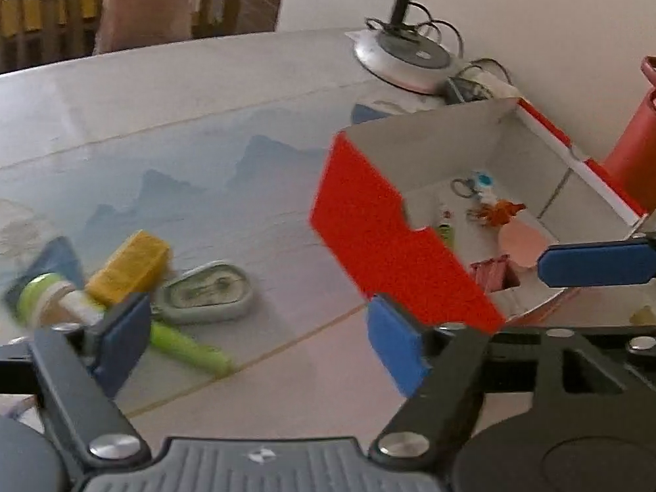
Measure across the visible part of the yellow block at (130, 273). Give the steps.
Actual span ≈ 4.0 cm
Opposite edges: (111, 255), (150, 291)
Span in the image = √((150 − 111)² + (291 − 255)²) = 53 px
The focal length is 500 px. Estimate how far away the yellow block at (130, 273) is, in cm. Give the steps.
Depth = focal length × actual span / span in the image = 500 × 4.0 / 53 = 37.7 cm
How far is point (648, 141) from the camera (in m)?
0.44
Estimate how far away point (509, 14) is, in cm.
76.6
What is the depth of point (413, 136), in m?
0.45
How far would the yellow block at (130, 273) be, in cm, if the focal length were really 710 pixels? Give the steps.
Depth = focal length × actual span / span in the image = 710 × 4.0 / 53 = 53.6 cm
